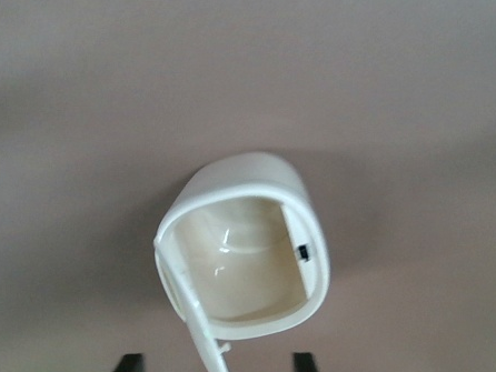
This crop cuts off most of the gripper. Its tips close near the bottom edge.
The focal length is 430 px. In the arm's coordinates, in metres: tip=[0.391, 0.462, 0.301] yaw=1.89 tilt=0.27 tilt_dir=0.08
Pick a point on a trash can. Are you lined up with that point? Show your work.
Trash can: at (255, 252)
Spot straight below the gripper: (254, 169)
Gap right in the picture ≈ -0.002 m
Gap up in the picture ≈ -0.092 m
Picture right, in the arm's axes = (cos(yaw), sin(yaw)) = (cos(1.89), sin(1.89)) = (-0.314, 0.949)
Picture up, in the arm's axes = (-sin(yaw), cos(yaw)) = (-0.949, -0.314)
Move = gap right × picture right + gap up × picture up = -0.002 × (-0.314, 0.949) + (-0.092) × (-0.949, -0.314) = (0.088, 0.027) m
Target = tip + move = (0.391, 0.462) + (0.088, 0.027) = (0.479, 0.489) m
Length of the move = √(0.088² + 0.027²) = 0.092 m
Lined up (within 0.02 m)? 0.092 ≥ 0.02, so no
